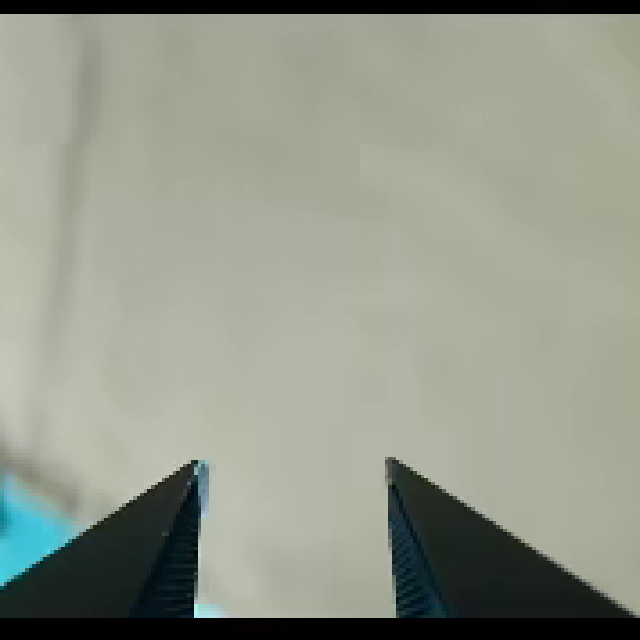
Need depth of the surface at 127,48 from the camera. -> 13.9 inches
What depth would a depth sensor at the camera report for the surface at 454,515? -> 5.7 inches
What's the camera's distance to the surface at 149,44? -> 13.7 inches
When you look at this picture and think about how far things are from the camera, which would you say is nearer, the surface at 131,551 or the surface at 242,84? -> the surface at 131,551
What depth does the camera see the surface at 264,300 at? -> 14.3 inches
